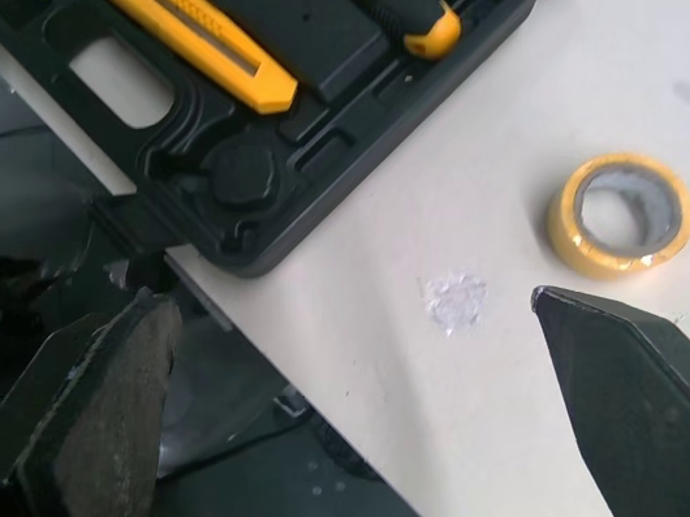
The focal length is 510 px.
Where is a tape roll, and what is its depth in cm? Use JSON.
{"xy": [656, 194], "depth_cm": 17.6}
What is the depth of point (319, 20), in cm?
20.6
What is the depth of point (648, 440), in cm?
6.6
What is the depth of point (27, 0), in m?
0.239
